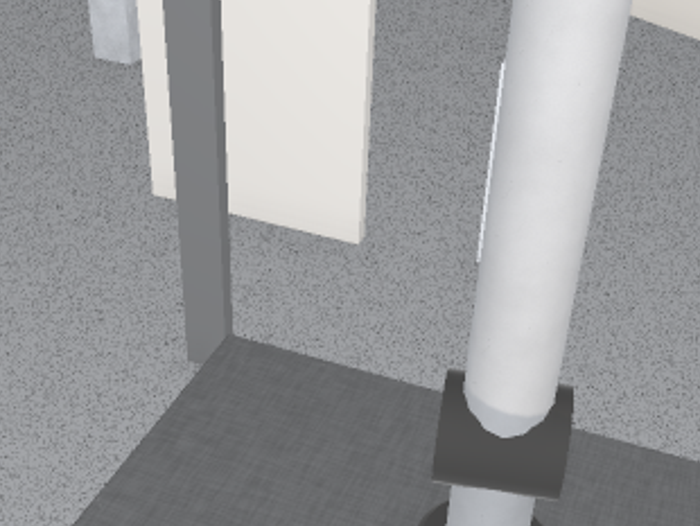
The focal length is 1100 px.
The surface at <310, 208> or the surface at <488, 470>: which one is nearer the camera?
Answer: The surface at <488, 470>
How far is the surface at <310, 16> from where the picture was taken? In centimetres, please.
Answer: 217.0 cm
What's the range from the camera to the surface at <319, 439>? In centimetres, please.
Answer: 75.6 cm
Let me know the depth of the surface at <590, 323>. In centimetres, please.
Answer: 219.3 cm
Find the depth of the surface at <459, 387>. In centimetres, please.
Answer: 57.5 cm
